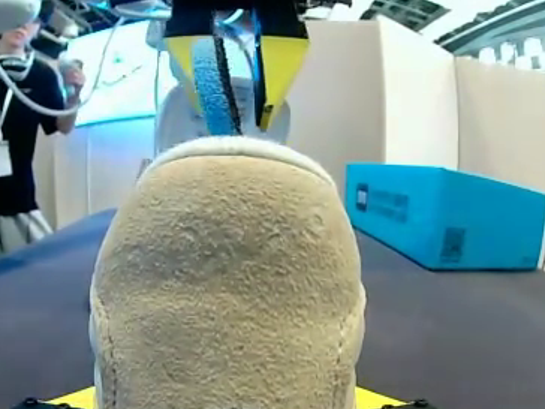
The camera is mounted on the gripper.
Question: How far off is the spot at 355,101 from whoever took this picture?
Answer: 1.733 meters

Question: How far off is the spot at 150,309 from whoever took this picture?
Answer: 0.066 meters

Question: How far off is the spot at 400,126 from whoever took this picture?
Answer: 1.710 meters

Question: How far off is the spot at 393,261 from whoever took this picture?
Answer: 0.432 meters

